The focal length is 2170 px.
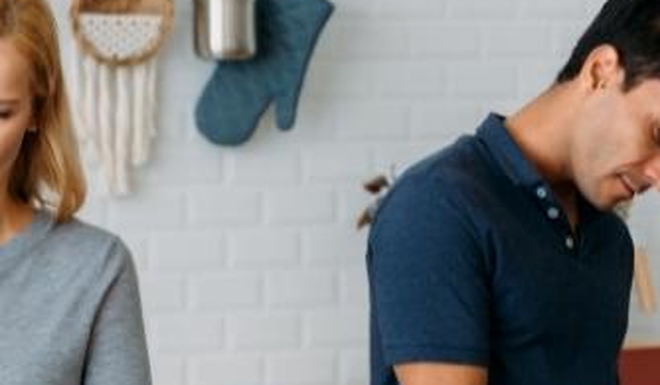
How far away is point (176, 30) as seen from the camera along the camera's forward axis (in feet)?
16.0

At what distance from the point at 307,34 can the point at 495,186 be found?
192 centimetres

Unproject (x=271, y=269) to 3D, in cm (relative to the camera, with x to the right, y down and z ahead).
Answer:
(-13, 18, 496)

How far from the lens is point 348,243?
5025 millimetres

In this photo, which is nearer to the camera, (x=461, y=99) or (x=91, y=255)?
(x=91, y=255)

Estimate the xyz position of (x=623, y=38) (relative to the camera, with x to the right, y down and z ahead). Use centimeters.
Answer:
(41, -22, 308)

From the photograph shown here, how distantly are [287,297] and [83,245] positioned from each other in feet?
7.30

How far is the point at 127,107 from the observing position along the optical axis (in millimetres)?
4804

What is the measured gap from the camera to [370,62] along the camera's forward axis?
16.6 feet

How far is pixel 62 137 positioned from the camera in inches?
110

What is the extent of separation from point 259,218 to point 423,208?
201cm

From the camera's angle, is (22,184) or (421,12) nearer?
(22,184)

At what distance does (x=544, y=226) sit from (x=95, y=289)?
27.3 inches

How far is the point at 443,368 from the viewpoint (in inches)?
114

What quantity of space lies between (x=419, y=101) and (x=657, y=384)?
2.79 feet

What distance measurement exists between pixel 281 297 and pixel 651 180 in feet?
6.44

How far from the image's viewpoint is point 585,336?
3.09 meters

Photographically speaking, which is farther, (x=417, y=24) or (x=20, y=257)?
(x=417, y=24)

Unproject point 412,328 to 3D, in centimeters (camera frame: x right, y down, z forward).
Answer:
(11, 18, 292)

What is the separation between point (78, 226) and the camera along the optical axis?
281cm

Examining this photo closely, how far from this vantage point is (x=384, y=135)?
16.6 feet
